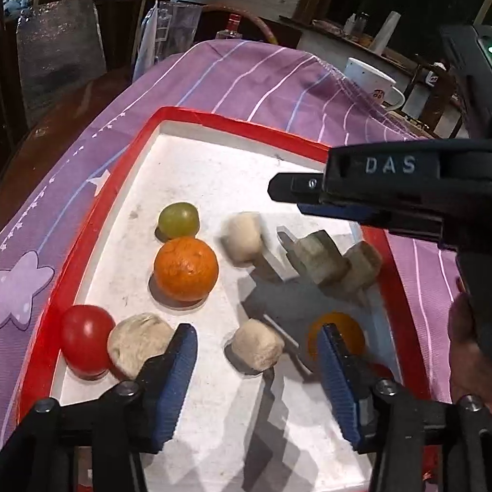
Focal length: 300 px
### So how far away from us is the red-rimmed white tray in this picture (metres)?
about 0.17 m

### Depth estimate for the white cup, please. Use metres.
about 0.43 m

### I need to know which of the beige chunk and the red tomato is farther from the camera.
the beige chunk

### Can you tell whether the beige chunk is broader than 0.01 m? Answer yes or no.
yes

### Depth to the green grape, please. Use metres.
about 0.18 m

